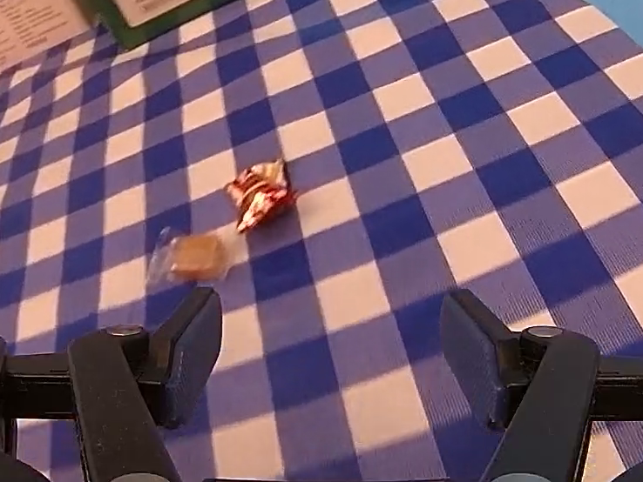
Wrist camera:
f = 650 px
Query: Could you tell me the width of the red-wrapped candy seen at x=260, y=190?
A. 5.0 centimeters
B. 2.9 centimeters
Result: B
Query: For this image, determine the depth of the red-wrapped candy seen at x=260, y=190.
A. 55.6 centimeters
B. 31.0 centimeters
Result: B
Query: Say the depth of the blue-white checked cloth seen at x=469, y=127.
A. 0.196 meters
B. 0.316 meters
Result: B
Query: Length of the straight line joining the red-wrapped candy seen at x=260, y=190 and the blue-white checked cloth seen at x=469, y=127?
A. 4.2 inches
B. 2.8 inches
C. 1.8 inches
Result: A
